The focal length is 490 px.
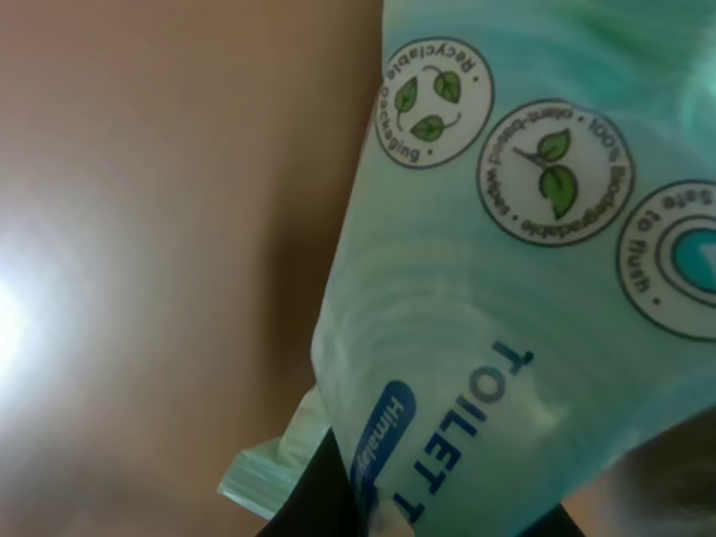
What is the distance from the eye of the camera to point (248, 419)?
0.186 m

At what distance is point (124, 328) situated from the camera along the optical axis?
0.168 meters

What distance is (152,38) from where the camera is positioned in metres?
0.159

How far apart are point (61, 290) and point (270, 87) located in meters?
0.097

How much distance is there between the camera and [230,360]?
0.594ft

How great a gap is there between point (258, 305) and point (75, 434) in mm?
74

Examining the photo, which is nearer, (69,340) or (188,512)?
(69,340)

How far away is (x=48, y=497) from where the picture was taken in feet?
0.549

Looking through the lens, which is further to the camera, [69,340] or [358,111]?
[358,111]

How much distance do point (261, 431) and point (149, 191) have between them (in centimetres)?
9.7

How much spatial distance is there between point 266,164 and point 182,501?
0.128 metres

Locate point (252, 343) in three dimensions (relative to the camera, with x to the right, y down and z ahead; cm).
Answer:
(-3.9, 2.8, 18.3)

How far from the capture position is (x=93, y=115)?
0.157m

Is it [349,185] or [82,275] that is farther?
[349,185]

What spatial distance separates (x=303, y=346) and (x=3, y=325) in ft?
0.316

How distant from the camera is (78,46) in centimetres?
15.3

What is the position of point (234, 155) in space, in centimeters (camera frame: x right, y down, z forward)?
(-4.3, -3.9, 17.2)

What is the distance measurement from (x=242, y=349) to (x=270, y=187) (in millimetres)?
61

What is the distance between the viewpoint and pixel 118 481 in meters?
0.174

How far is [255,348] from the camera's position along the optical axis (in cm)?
18.3

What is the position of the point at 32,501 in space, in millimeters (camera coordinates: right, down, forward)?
(-108, 78, 166)
